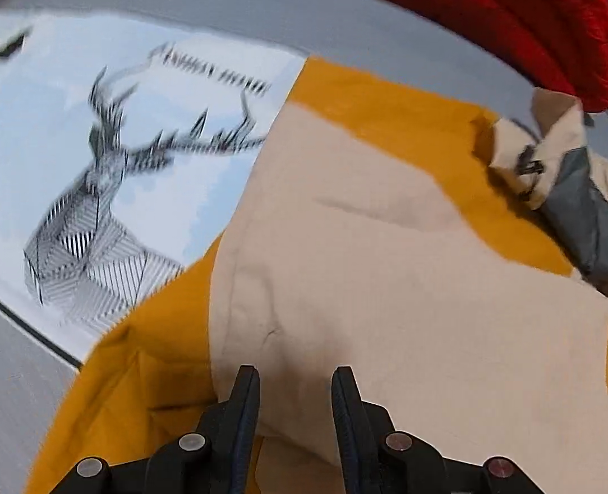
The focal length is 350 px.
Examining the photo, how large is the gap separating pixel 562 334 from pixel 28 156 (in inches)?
16.88

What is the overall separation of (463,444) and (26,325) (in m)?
0.26

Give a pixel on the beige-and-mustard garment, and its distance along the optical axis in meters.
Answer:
(410, 264), 0.185 meters

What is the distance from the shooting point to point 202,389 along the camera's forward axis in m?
0.14

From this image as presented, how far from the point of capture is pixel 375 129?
0.23m

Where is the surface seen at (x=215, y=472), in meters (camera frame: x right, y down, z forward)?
(-0.021, 0.052, 0.066)

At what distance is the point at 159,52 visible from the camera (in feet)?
0.90

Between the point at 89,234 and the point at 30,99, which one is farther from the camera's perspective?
the point at 30,99

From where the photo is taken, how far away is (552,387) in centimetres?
18.2

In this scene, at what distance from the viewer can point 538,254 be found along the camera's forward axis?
0.723 feet

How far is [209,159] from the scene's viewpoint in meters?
0.23

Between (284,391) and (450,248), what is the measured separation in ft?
0.43

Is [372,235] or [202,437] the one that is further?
[372,235]

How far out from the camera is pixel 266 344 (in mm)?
150

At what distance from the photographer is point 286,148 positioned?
0.686 feet

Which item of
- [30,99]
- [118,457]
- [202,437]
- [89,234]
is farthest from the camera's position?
[30,99]

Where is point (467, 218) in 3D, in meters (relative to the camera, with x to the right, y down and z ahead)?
(0.111, -0.021, 0.216)

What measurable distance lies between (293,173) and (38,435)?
8.40 inches
